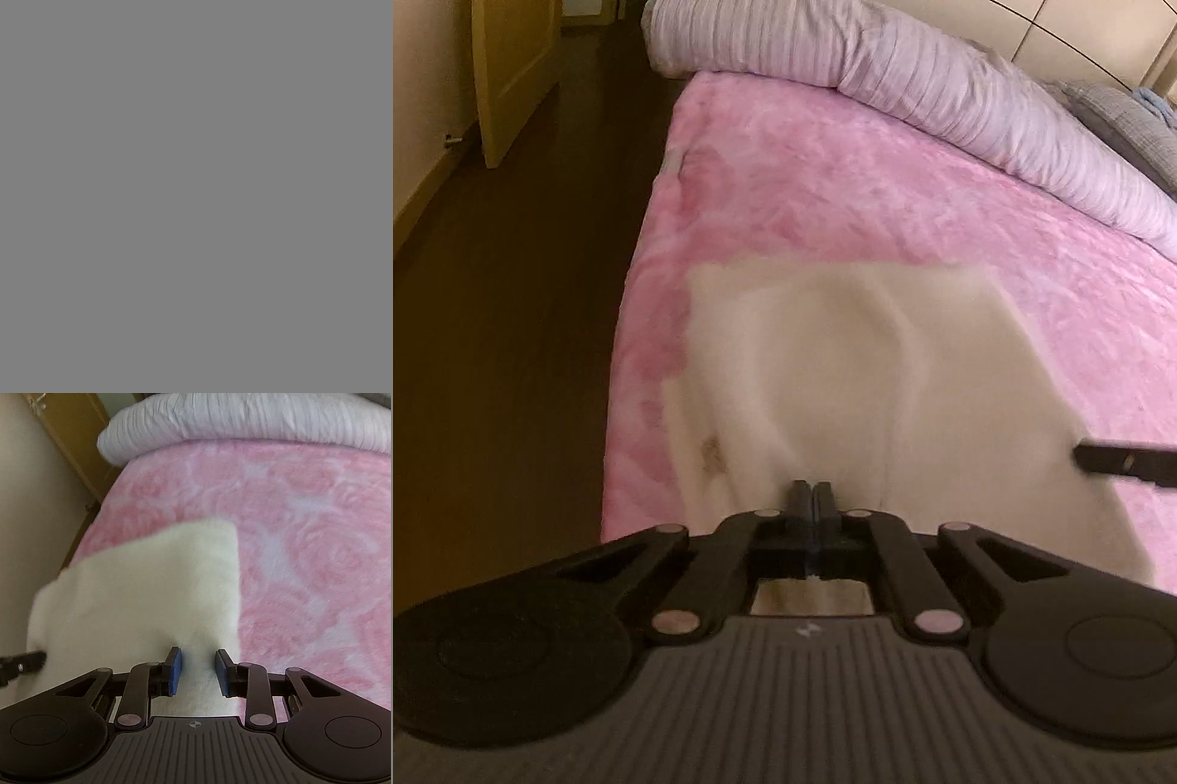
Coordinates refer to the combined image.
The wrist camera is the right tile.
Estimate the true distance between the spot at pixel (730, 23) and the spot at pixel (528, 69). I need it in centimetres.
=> 133.5 centimetres.
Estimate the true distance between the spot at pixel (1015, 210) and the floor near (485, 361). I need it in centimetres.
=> 99.5 centimetres.
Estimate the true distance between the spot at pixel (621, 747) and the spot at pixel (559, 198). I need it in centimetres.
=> 137.2 centimetres.
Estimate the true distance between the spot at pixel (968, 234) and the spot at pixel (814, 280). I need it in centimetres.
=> 21.9 centimetres.
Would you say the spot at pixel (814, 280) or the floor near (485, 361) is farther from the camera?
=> The floor near (485, 361).
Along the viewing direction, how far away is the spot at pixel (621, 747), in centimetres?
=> 3.6 centimetres.
